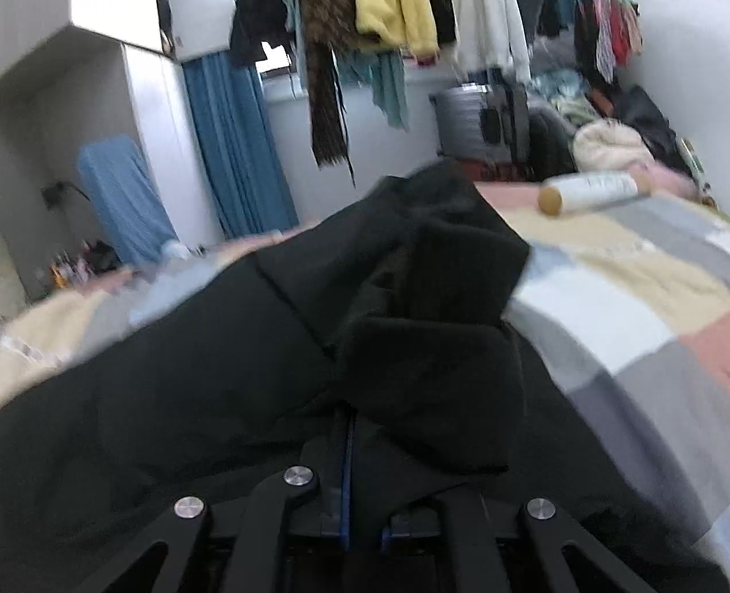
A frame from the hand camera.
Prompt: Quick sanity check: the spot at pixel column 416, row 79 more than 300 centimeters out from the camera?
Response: No.

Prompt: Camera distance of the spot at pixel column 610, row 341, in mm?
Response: 297 millimeters or so.

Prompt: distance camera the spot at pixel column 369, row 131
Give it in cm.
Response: About 189.2 centimeters from the camera.

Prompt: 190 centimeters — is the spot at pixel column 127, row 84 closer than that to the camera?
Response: Yes.

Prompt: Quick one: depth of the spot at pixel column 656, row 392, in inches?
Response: Close to 9.1 inches.

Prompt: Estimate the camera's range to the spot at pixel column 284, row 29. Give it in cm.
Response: That's 114.6 centimeters.

